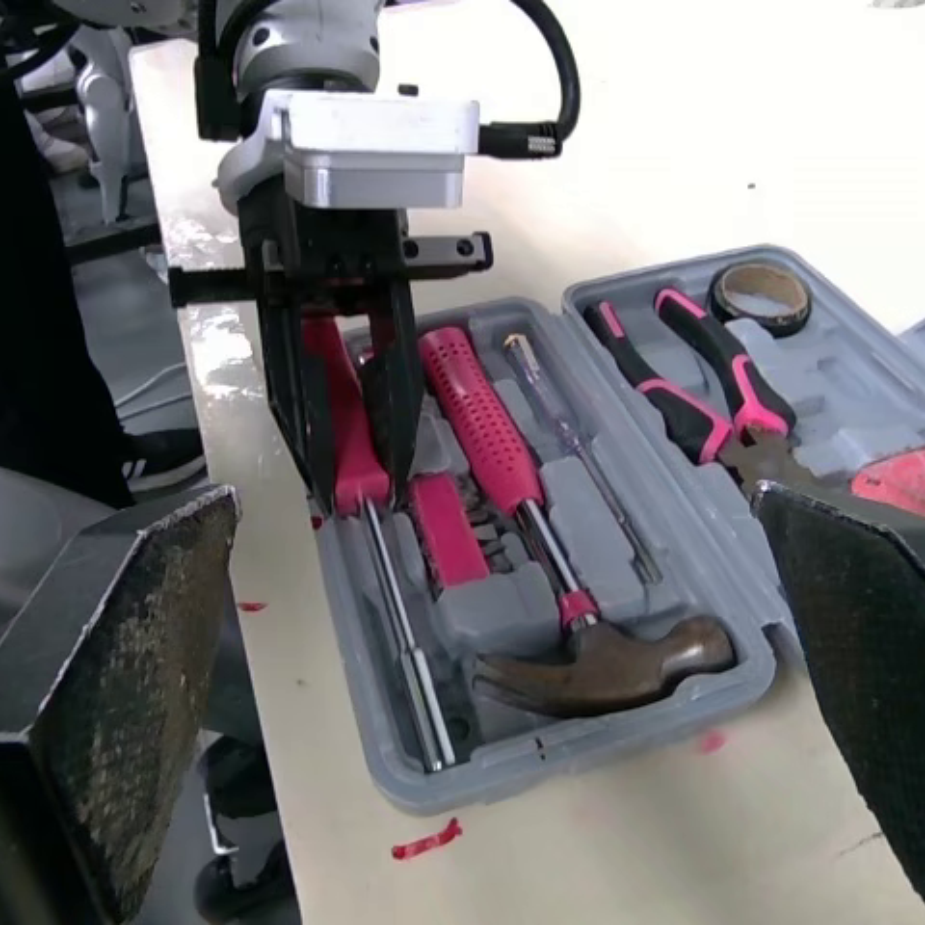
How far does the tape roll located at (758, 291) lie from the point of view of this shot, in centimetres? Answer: Approximately 33.9 centimetres.
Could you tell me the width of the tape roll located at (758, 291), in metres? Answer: That'd be about 0.042 metres.
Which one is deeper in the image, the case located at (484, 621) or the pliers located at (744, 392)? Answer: The pliers is further away.
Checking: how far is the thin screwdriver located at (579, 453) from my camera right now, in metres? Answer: The depth is 0.281 metres.
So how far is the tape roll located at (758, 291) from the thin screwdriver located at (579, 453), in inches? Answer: About 5.2 inches.
